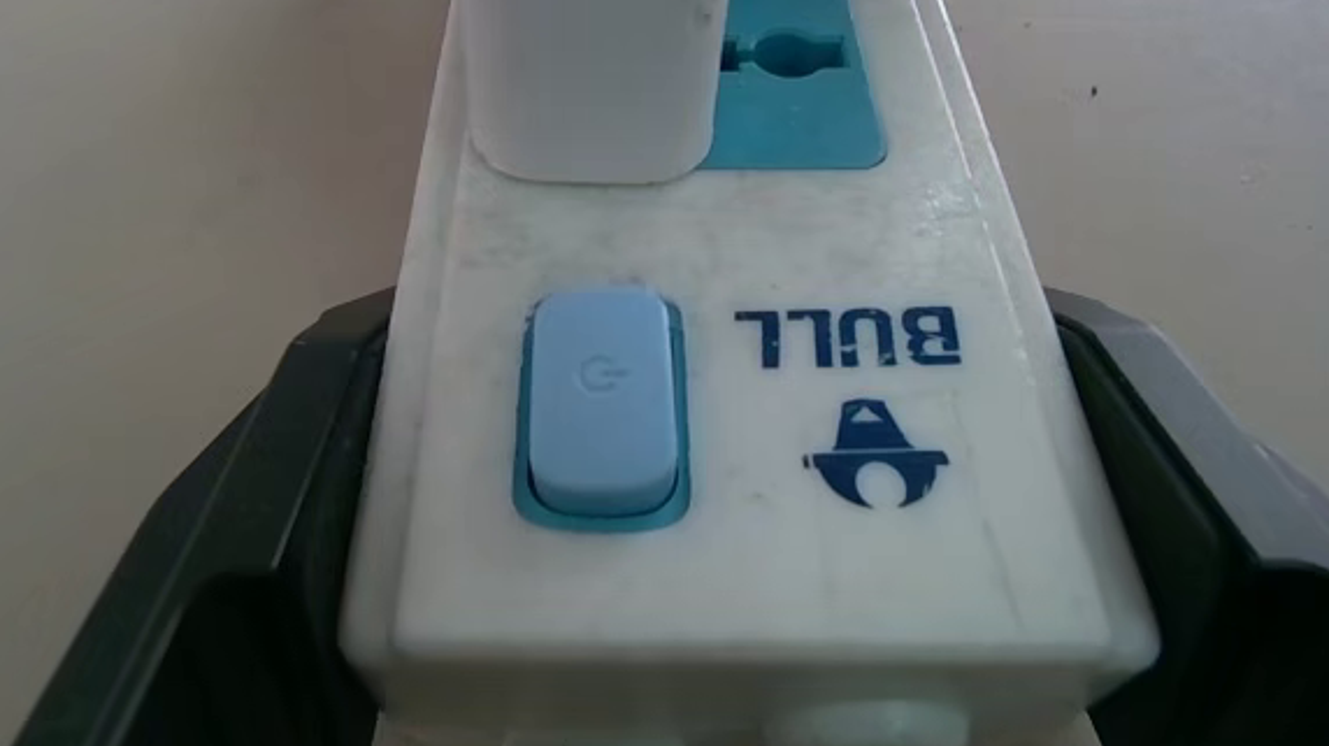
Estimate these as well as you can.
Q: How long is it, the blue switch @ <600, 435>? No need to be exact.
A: about 2 cm
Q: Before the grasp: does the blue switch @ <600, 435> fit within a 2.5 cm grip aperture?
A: yes
